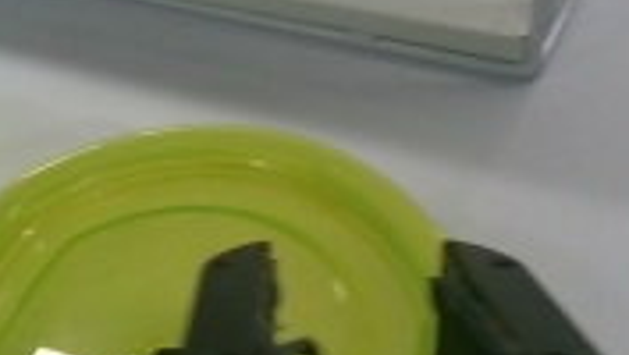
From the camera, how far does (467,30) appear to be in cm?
24.6

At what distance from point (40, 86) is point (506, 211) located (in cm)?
17.3

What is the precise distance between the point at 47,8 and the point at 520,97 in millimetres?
191

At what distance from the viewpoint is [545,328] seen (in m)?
0.081

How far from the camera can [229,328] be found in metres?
0.084

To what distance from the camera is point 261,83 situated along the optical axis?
0.265 m

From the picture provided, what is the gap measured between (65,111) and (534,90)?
158mm

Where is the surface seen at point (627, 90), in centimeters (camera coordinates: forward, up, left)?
(23.9, 2.6, -9.4)

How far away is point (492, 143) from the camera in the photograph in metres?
0.233

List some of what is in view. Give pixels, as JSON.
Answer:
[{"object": "round container", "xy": [76, 353]}]

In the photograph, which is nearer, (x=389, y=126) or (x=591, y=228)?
(x=591, y=228)

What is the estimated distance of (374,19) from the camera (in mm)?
260

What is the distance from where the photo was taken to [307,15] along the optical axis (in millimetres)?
271

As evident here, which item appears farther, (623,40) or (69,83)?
(69,83)

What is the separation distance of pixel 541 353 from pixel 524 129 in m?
0.166

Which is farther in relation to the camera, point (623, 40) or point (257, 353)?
point (623, 40)

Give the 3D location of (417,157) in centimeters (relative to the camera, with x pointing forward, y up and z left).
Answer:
(23.3, 0.5, -3.0)

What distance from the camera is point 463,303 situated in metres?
0.091
